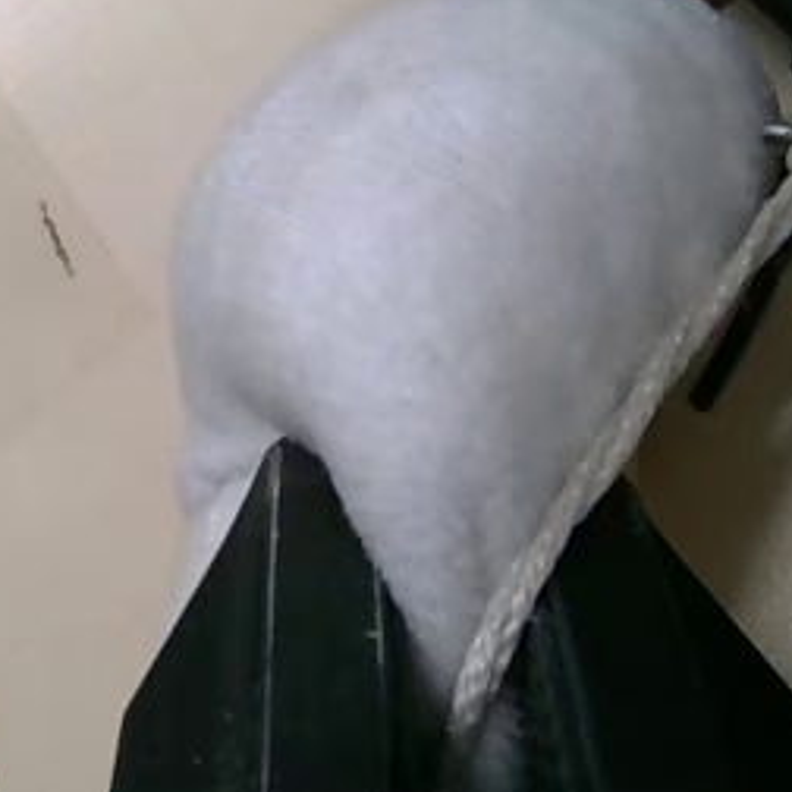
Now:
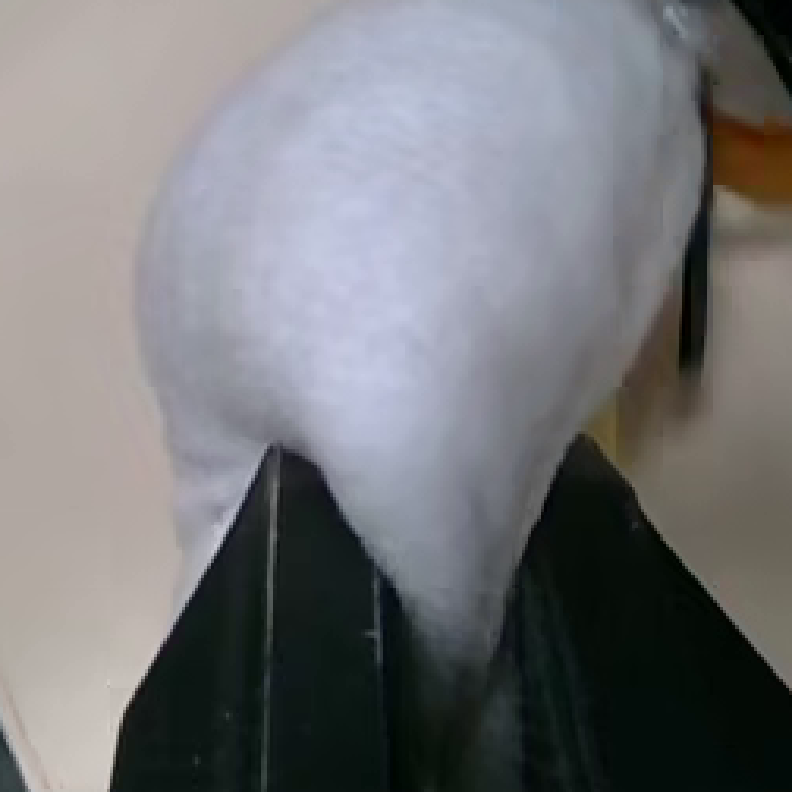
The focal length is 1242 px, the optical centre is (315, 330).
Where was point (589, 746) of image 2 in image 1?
on the gripper
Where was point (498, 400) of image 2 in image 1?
moved
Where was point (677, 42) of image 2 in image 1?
moved
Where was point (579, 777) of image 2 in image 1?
on the gripper
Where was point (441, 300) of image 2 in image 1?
moved
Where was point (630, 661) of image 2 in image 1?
on the gripper
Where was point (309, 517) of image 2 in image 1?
on the gripper
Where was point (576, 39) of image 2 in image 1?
moved
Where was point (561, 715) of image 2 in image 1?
on the gripper
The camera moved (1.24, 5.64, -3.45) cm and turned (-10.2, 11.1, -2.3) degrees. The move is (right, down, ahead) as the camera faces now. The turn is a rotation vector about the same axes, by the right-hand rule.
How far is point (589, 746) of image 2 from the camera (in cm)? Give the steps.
In image 1: it moves with the camera, so can't triangulate
Depth ≈ 6.0 cm
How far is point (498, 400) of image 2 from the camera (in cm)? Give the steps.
In image 1: it moved, so can't triangulate
Depth ≈ 7.1 cm
